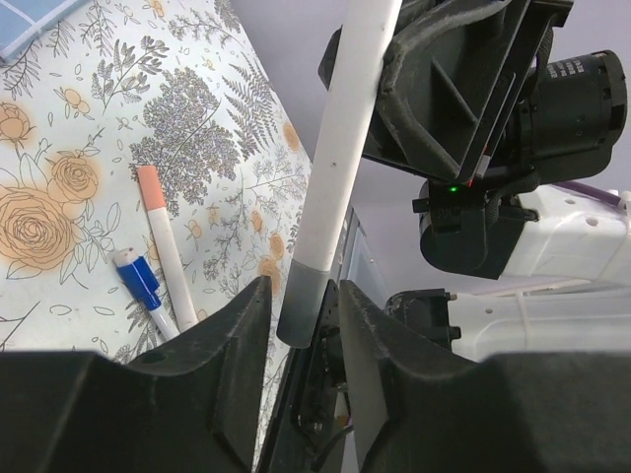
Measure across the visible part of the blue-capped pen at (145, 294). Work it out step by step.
Real size ≈ 1.5 cm
Endpoints: (137, 299), (158, 287)
Apparent size = √((158 − 137)² + (299 − 287)²) = 24 px
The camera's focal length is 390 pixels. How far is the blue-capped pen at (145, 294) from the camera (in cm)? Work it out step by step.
Depth = focal length × real size / apparent size = 390 × 1.5 / 24 = 24.4 cm
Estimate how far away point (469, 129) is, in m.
0.150
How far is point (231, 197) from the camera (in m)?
0.357
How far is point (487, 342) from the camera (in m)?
0.349
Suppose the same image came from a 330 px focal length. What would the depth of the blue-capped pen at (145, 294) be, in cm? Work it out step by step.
Depth = focal length × real size / apparent size = 330 × 1.5 / 24 = 20.6 cm
